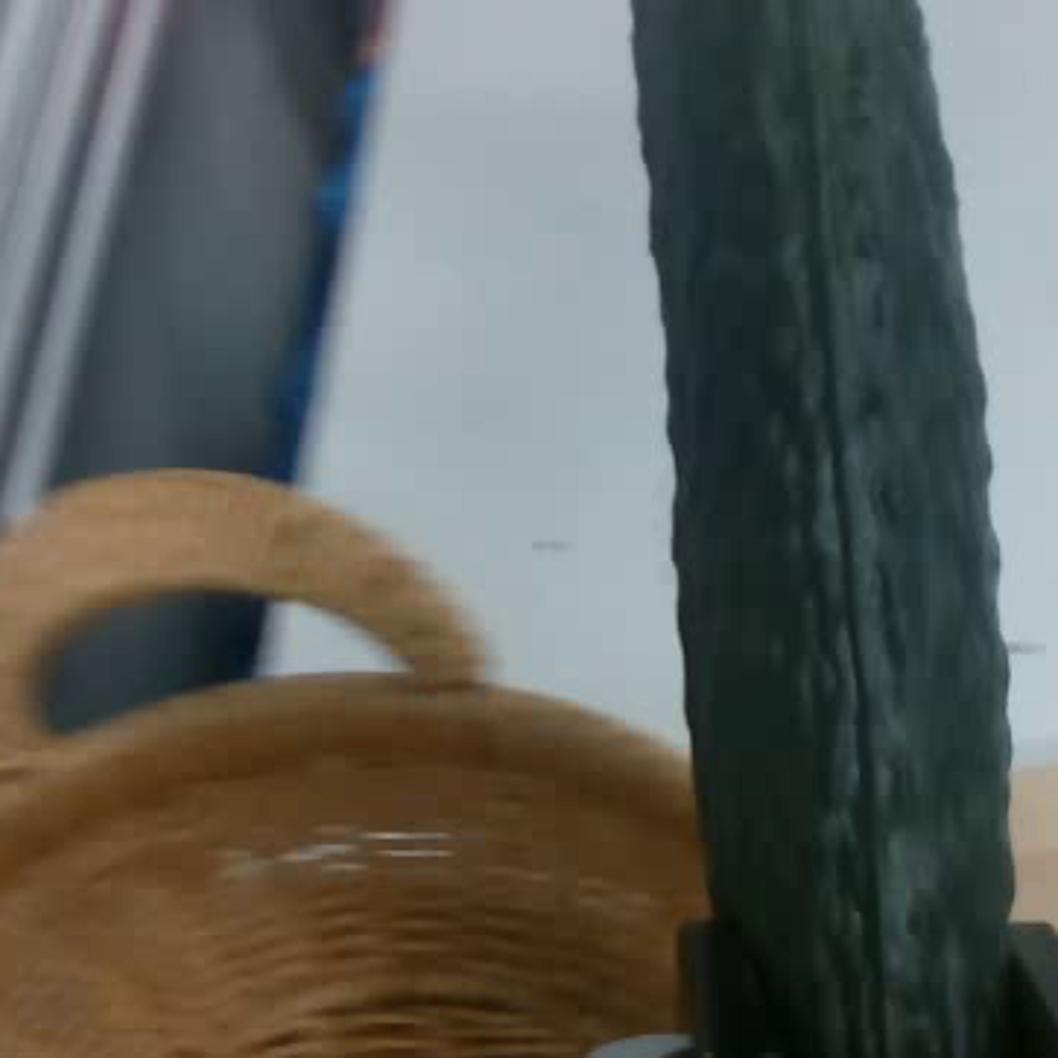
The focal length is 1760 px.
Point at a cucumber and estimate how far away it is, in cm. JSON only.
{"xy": [831, 615], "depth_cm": 14.7}
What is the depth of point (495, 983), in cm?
37.5
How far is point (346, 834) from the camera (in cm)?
37.2
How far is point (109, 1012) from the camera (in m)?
0.373
